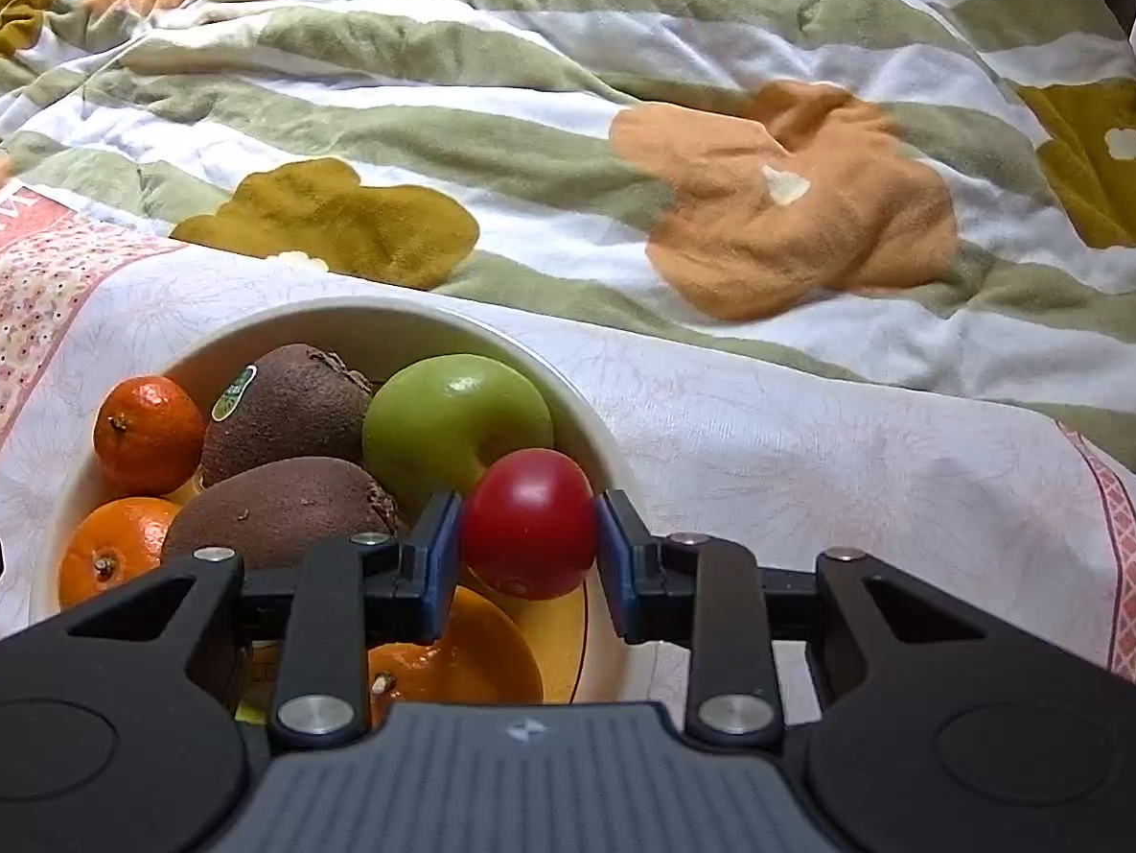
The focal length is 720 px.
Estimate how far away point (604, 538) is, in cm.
12.1
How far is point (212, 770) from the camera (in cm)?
4.6
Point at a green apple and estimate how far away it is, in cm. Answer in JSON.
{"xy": [446, 416], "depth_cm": 18.3}
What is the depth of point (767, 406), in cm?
23.8
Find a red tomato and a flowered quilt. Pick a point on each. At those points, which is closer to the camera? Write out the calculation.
Red tomato: at (531, 525), depth ≈ 12.9 cm
Flowered quilt: at (819, 122), depth ≈ 54.7 cm
Comparison: 12.9 < 54.7
Answer: red tomato
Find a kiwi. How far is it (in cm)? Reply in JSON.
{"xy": [270, 511], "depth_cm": 15.9}
